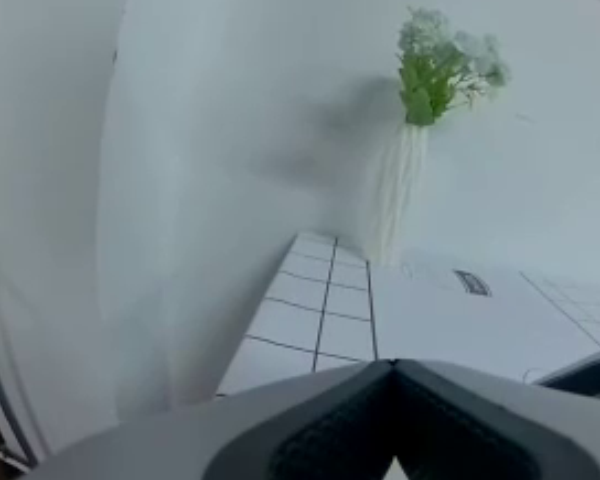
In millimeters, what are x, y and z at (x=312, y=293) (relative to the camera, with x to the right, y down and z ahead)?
(12, 60, 373)

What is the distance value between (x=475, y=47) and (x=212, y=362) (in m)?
0.738

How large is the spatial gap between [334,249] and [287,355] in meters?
0.270

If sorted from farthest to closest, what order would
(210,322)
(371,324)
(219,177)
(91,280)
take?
(210,322), (219,177), (91,280), (371,324)

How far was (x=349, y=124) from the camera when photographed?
1.704 ft

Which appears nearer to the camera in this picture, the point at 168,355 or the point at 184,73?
the point at 184,73

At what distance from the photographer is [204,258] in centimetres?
63.3

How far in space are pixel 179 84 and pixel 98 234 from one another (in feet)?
0.842

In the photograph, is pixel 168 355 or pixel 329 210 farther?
pixel 168 355

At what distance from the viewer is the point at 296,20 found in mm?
482

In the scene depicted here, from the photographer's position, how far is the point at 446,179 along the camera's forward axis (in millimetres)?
518

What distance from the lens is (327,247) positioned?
51.8cm

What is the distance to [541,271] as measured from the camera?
0.539 m

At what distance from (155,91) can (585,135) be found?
28.72 inches

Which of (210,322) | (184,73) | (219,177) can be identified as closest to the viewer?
(184,73)

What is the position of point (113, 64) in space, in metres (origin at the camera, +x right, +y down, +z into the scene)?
(-0.231, -0.197, 0.363)

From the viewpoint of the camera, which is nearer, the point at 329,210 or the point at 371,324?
the point at 371,324

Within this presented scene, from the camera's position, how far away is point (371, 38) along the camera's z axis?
0.470 meters

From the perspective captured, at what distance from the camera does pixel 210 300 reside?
660 millimetres

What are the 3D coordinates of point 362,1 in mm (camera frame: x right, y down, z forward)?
(81, -385, 452)

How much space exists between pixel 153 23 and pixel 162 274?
0.410 meters

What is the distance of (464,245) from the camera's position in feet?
1.801

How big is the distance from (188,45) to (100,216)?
291 millimetres
